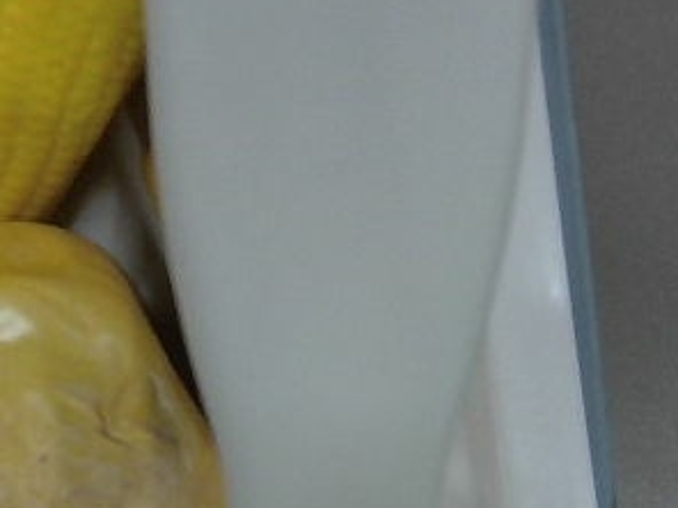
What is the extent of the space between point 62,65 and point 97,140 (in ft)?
0.14

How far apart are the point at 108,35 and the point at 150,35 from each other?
8.6 centimetres

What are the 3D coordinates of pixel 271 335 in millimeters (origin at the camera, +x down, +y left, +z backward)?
(8, 7, -109)

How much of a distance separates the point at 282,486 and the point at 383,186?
34 millimetres

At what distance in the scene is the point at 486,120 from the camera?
0.11m

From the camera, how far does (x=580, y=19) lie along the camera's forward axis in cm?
24.5

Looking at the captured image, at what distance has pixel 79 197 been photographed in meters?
0.24

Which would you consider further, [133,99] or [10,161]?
[133,99]

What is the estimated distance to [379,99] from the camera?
0.10 meters

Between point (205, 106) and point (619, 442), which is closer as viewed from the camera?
point (205, 106)

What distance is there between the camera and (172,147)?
106 mm

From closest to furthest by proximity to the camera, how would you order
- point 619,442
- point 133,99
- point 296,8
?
point 296,8
point 133,99
point 619,442

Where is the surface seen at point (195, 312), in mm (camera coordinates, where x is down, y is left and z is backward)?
(6, 15, -110)

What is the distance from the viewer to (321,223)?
0.350 ft

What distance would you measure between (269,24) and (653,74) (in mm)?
164

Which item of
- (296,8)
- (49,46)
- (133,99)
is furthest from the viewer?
(133,99)

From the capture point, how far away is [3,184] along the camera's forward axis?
20.9cm

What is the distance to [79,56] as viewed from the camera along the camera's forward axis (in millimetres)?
190

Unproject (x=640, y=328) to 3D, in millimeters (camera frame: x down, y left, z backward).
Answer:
(18, -71, -262)

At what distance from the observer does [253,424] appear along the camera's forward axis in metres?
0.11

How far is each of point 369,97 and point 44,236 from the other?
123 millimetres

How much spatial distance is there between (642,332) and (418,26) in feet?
0.57
